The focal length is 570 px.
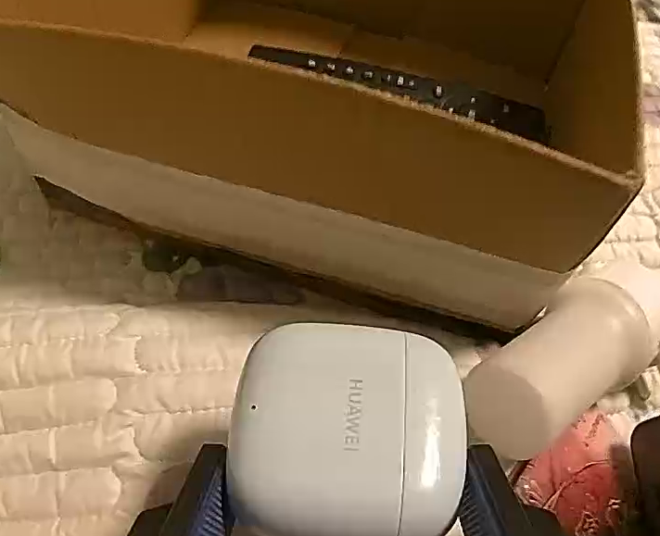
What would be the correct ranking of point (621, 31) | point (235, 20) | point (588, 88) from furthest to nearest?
1. point (235, 20)
2. point (588, 88)
3. point (621, 31)

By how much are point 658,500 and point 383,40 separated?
269 millimetres

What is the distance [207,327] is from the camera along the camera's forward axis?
0.578 feet

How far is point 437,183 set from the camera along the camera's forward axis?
0.486ft

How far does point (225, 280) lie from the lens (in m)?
0.216

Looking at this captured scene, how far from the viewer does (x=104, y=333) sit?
17.0 cm

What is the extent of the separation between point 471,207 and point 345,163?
0.118 ft

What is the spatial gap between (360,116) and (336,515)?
9.2 centimetres

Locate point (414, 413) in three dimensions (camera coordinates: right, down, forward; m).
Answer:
(0.016, 0.028, 0.107)

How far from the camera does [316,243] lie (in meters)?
0.185

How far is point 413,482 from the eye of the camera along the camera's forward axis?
0.099 meters

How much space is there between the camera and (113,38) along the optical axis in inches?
5.45

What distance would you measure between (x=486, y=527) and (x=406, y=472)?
0.019 meters

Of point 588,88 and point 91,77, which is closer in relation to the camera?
point 91,77

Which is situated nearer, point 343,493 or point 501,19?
point 343,493

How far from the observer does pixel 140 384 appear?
0.160m

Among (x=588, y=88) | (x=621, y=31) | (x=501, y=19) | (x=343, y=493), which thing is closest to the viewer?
(x=343, y=493)

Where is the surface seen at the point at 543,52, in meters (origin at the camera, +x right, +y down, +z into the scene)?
(0.117, -0.122, 0.286)

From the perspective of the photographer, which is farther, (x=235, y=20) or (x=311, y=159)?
(x=235, y=20)

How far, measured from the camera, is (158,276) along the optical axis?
0.216 metres

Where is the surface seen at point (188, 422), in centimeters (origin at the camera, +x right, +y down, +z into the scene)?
(-4.0, 4.3, 15.5)

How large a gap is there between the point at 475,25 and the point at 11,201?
0.256m

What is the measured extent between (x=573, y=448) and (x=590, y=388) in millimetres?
22
